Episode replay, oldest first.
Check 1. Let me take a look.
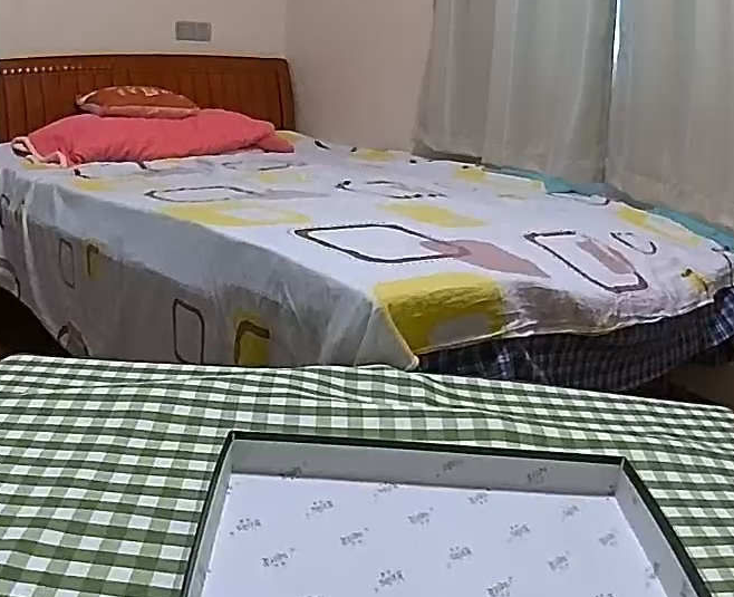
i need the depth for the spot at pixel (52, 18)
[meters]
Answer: 2.33
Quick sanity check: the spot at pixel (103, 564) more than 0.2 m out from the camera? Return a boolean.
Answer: true
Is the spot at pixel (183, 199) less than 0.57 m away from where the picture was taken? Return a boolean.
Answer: false
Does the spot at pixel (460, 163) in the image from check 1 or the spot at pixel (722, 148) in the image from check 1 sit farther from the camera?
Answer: spot at pixel (460, 163) in the image from check 1
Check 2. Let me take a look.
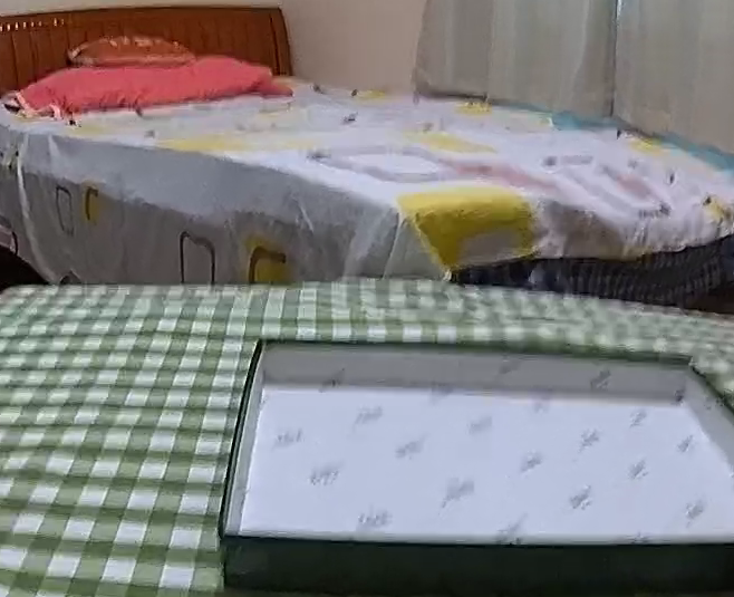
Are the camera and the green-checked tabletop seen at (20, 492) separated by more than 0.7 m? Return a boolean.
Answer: false
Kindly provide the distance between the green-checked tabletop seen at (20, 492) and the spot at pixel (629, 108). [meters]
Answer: 1.95
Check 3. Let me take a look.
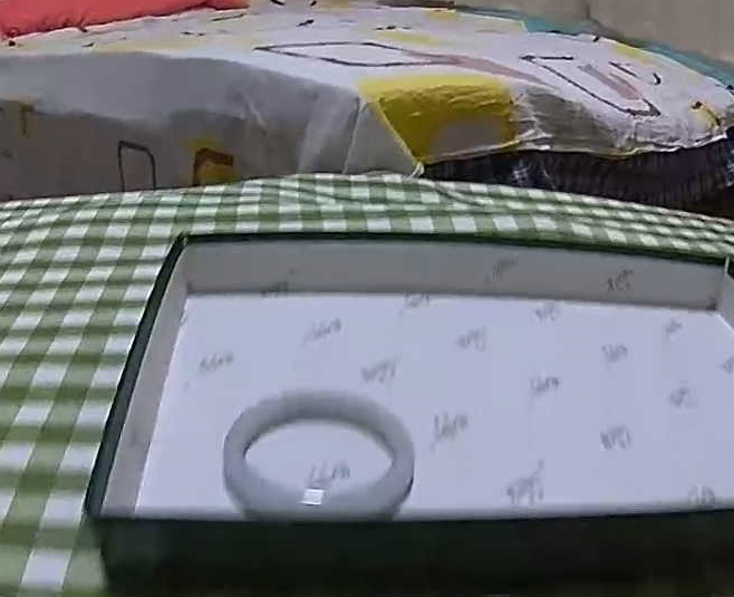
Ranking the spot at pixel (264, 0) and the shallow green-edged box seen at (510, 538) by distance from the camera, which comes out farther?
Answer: spot at pixel (264, 0)
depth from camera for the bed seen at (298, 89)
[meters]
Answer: 0.65
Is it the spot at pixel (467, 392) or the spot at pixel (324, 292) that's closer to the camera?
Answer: spot at pixel (467, 392)
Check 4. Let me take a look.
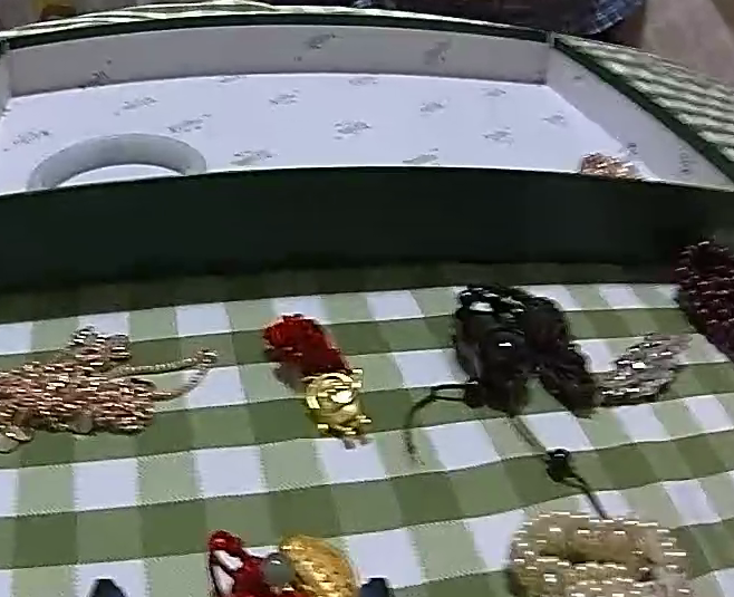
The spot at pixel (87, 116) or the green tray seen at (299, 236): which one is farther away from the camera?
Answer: spot at pixel (87, 116)
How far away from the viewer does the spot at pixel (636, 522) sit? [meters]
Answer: 0.14
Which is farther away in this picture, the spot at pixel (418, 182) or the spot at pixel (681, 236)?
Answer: spot at pixel (681, 236)
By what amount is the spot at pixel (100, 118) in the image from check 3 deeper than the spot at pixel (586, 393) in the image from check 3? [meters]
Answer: 0.62
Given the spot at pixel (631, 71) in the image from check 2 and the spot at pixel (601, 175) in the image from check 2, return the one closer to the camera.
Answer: spot at pixel (601, 175) in the image from check 2
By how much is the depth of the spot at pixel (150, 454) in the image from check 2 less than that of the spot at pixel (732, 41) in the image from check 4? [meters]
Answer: 1.13
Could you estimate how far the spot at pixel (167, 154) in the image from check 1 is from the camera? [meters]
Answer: 2.17
